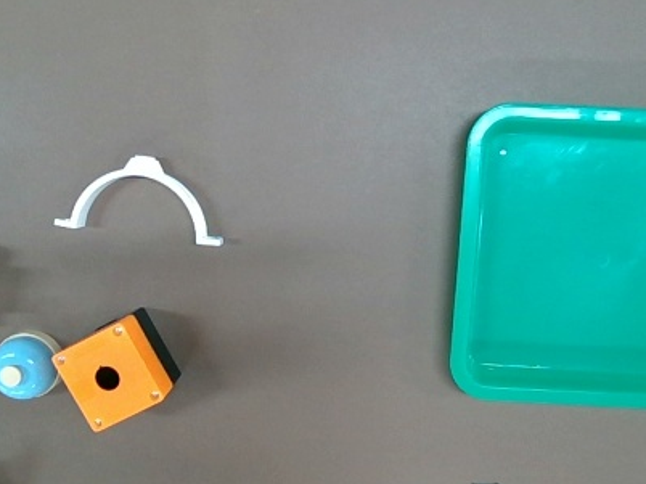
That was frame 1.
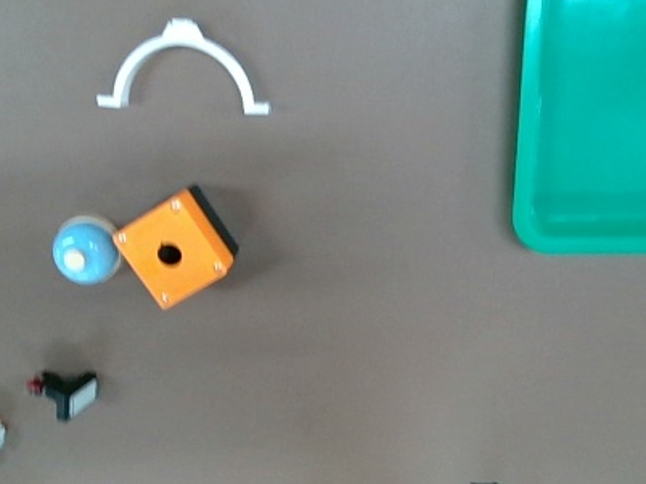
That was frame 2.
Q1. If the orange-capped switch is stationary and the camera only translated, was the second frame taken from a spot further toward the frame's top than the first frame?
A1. no

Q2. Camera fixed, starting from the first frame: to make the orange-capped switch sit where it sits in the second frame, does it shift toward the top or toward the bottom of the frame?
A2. toward the top

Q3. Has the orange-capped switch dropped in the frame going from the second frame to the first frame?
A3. yes

